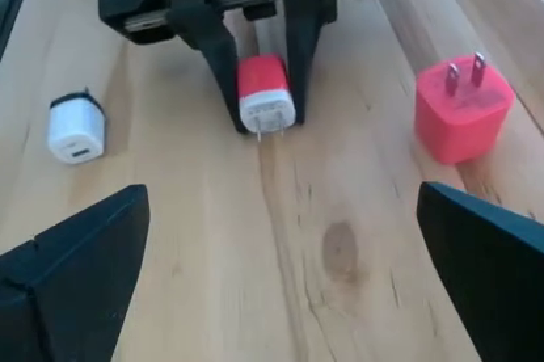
Prompt: Splitting the picture with one vertical line so the red adapter at column 463, row 105 and the white adapter at column 76, row 112 land on different sides, which side gets the red adapter at column 463, row 105: left or right?
Response: right

Prompt: Splitting the photo down the middle, which half would be wrong to throw away if the white adapter at column 76, row 112 is needed, left or right?
Response: left

Prompt: Suppose the red adapter at column 463, row 105 is slid to the right in the camera's view while the gripper stays still. Relative to the gripper, is the red adapter at column 463, row 105 moving away from it or toward it?
Response: away from it

